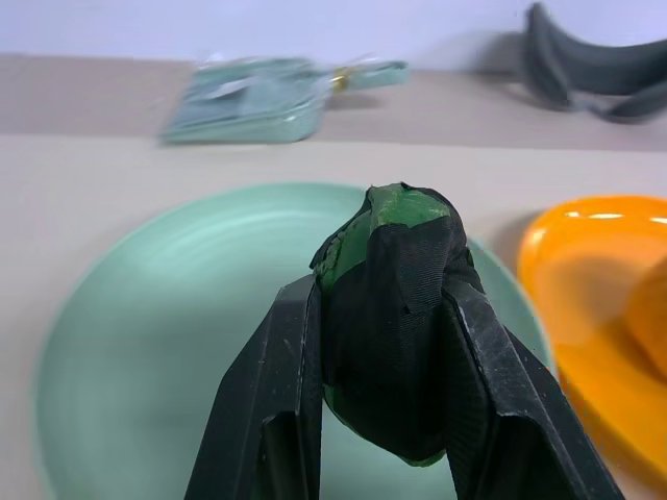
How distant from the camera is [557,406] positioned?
60 millimetres

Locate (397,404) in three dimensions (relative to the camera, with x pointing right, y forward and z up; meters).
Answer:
(0.012, 0.075, -0.028)

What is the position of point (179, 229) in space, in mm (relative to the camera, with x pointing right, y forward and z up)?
(-81, 218, 12)

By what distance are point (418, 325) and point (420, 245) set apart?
0.015 meters

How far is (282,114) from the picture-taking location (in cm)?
34.1

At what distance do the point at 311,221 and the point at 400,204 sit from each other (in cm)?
15.9

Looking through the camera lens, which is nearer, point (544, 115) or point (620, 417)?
point (620, 417)

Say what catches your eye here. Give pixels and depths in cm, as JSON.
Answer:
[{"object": "green-and-black ball", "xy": [391, 314], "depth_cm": 7.2}]

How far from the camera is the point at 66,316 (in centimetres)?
16.7

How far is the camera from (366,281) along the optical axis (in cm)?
7.7

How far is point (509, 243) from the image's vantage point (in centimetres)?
24.7

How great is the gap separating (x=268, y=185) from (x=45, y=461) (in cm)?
16.6

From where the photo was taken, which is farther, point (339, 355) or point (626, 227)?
point (626, 227)

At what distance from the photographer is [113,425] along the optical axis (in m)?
0.145

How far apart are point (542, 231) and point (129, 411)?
224mm

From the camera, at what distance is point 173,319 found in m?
0.187

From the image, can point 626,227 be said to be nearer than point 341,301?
No

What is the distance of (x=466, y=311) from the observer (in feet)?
0.234
